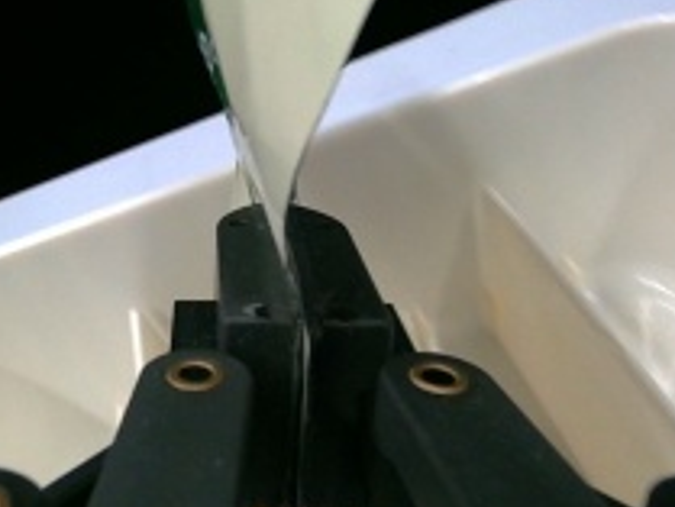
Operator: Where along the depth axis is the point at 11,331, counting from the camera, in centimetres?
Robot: The depth is 19.8 cm.
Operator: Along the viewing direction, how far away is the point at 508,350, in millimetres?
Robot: It's roughly 236 mm from the lens.
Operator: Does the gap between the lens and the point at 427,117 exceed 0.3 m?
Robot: No
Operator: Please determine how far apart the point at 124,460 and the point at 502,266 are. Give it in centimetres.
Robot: Roughly 17.6 cm.
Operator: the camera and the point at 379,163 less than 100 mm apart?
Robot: No
